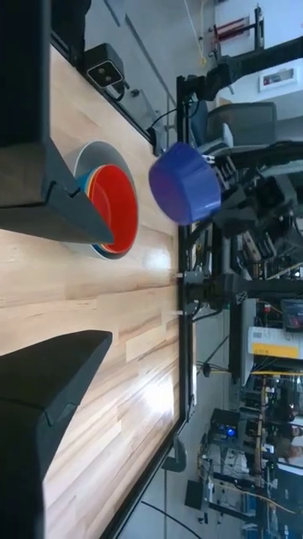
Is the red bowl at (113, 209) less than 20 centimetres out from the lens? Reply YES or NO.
NO
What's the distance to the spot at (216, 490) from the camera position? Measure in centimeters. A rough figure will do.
roughly 400 centimetres
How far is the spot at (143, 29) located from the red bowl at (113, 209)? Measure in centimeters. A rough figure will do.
roughly 295 centimetres
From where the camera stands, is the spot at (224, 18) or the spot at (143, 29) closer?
the spot at (143, 29)
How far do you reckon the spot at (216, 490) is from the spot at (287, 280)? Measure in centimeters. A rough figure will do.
roughly 473 centimetres
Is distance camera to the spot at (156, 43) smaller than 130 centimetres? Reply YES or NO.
NO
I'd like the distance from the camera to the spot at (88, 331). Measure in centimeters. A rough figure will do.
roughly 10 centimetres
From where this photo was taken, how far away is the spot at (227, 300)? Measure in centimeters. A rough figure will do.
roughly 73 centimetres
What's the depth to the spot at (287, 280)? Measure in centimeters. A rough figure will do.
roughly 66 centimetres
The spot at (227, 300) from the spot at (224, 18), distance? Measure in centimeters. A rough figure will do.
roughly 559 centimetres
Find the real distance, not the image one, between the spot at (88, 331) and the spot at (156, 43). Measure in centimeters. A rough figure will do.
roughly 354 centimetres
